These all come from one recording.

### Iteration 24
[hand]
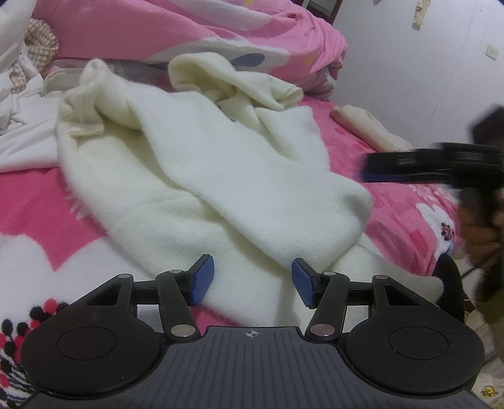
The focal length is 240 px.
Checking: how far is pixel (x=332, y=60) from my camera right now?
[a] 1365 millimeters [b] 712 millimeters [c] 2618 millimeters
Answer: b
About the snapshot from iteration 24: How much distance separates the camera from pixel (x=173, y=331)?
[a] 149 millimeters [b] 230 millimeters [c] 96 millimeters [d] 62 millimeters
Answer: d
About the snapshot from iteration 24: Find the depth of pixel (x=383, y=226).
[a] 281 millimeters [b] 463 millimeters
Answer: a

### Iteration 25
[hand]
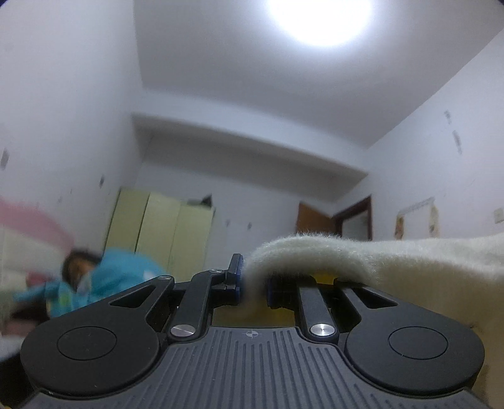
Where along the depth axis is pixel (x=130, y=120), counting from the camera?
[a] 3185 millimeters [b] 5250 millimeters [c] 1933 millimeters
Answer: c

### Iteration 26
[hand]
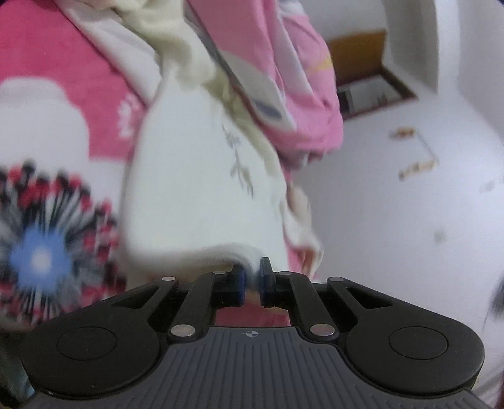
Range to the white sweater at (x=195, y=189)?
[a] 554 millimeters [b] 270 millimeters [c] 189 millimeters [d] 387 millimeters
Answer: b

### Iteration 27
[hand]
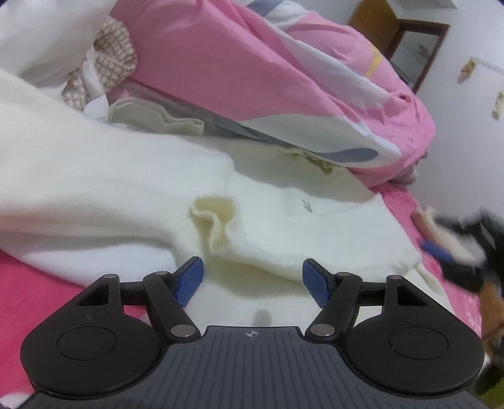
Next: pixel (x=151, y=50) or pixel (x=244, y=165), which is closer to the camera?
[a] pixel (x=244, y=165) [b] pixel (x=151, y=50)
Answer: b
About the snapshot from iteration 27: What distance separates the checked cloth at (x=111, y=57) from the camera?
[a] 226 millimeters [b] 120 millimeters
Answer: a

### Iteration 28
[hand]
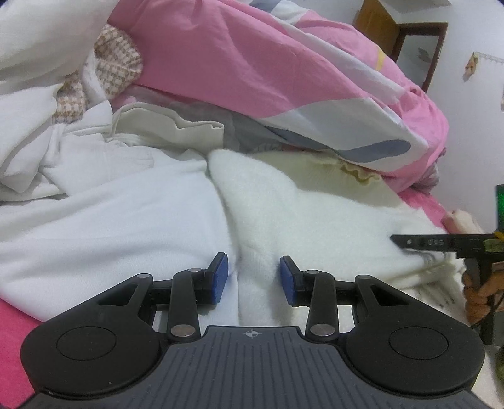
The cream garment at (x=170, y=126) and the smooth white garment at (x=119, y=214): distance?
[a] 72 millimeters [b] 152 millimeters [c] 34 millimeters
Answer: b

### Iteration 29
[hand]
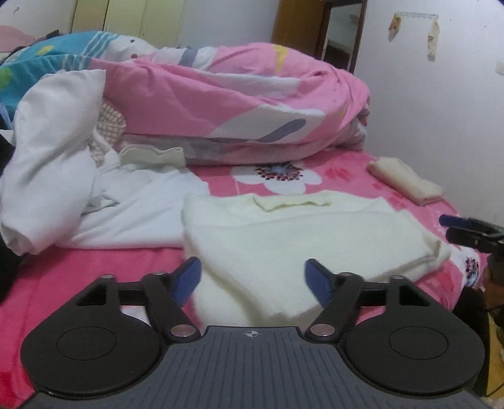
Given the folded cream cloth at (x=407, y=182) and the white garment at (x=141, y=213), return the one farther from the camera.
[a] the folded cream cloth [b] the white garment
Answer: a
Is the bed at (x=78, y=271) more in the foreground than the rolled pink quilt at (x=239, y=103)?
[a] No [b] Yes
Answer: b
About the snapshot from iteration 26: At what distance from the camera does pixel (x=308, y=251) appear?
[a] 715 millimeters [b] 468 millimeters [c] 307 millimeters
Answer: a
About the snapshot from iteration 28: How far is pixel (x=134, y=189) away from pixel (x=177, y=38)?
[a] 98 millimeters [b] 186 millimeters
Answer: b
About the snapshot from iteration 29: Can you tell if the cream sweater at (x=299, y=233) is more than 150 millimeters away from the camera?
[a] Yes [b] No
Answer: a
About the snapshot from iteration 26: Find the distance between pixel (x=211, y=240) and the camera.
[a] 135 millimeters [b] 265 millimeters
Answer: b
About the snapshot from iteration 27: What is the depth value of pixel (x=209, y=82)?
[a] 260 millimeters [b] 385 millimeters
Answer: a
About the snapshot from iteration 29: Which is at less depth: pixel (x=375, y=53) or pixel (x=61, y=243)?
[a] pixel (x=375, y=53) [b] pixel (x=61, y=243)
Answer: b
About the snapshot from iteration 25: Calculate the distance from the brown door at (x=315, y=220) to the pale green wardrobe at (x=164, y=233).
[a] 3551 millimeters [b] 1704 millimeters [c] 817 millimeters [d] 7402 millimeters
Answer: b
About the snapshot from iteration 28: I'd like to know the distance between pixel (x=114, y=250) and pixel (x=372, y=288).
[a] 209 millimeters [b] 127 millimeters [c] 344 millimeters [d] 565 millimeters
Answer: b
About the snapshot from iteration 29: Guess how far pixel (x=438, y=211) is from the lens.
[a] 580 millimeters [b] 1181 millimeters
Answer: a
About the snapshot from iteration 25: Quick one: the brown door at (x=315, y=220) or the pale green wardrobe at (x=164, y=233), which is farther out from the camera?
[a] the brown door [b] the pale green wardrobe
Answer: a
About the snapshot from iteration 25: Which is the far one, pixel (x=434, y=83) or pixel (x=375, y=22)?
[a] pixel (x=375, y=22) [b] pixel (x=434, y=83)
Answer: b
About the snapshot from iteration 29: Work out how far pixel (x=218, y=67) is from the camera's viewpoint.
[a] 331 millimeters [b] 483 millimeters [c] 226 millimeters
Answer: b
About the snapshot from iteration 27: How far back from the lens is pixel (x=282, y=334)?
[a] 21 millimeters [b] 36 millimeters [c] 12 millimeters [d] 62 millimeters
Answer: d
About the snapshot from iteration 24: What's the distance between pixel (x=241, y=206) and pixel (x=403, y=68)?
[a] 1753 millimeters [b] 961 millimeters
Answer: a
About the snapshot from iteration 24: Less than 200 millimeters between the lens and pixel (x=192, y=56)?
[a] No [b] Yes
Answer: a
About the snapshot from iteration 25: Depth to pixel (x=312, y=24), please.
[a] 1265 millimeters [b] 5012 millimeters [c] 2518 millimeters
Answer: a
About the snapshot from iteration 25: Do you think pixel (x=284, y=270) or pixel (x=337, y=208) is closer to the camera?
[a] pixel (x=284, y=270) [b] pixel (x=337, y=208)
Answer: a
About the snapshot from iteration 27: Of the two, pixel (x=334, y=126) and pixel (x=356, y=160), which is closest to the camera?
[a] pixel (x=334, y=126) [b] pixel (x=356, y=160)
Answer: a
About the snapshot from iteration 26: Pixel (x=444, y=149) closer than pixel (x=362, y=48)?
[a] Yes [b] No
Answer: a
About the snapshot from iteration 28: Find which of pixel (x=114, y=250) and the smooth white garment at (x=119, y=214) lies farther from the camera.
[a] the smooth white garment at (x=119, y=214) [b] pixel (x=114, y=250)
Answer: a
